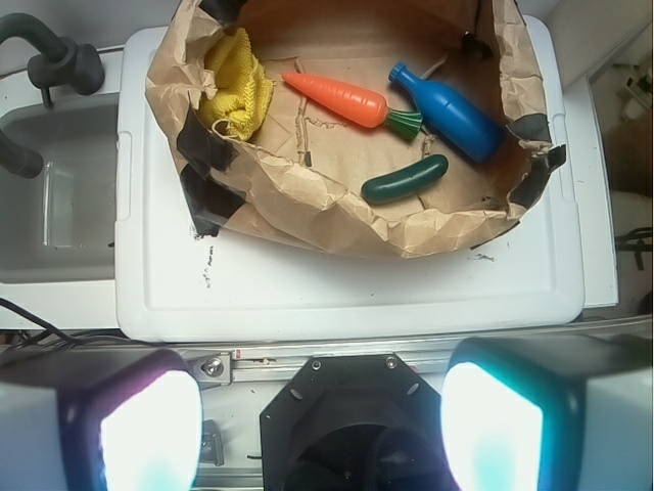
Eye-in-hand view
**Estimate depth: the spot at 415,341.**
11.5 inches.

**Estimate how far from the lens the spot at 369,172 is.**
11.4 inches.

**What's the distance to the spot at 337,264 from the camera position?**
11.7 inches.

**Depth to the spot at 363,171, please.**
11.4 inches.

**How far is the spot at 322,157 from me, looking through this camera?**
11.4 inches.

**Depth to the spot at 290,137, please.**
11.5 inches.

